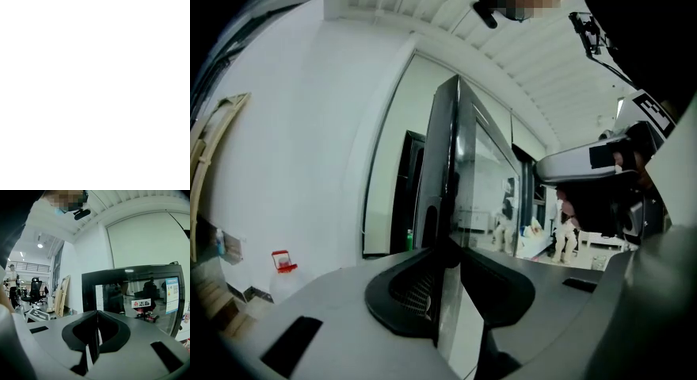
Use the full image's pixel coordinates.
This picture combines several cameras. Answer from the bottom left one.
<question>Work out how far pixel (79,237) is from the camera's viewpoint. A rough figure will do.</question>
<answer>about 147 cm</answer>
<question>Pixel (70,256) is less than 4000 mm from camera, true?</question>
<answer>yes</answer>
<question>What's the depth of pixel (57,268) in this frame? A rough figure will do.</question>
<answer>about 374 cm</answer>
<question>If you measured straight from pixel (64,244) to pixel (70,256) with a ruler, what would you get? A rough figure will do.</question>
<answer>about 159 cm</answer>
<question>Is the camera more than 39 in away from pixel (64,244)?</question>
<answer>yes</answer>
